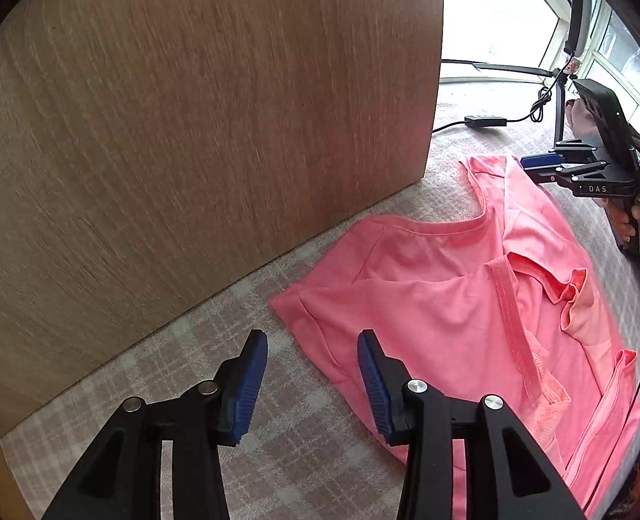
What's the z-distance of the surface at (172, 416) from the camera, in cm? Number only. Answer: 6.4
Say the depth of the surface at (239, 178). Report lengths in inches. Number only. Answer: 4.4
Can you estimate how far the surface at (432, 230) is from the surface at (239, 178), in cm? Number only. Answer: 12.8
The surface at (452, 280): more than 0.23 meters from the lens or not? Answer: No.
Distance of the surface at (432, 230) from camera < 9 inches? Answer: Yes.
